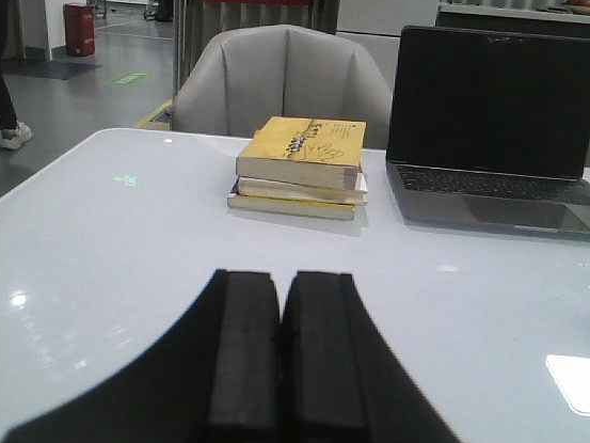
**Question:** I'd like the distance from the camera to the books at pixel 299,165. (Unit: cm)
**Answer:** 60.7

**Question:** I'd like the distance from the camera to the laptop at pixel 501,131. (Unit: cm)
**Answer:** 79.6

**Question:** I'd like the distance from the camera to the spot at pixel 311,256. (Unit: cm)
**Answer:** 53.8

